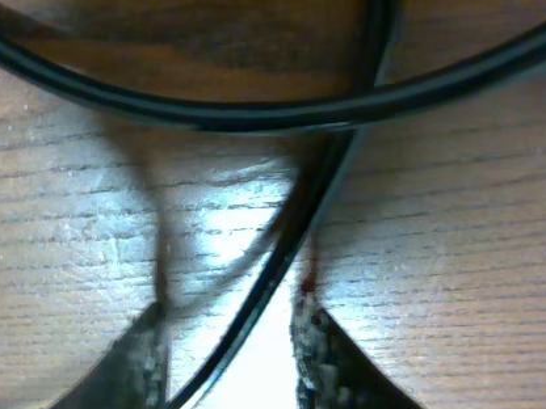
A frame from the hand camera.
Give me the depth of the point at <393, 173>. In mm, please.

77 millimetres

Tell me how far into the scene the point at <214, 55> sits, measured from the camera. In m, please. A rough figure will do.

0.06 metres

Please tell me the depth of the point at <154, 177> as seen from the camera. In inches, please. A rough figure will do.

3 inches

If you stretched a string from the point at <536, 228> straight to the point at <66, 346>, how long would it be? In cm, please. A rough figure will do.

11 centimetres

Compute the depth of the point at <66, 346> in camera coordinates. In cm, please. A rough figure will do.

10 centimetres

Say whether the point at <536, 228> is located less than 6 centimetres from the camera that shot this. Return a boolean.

false

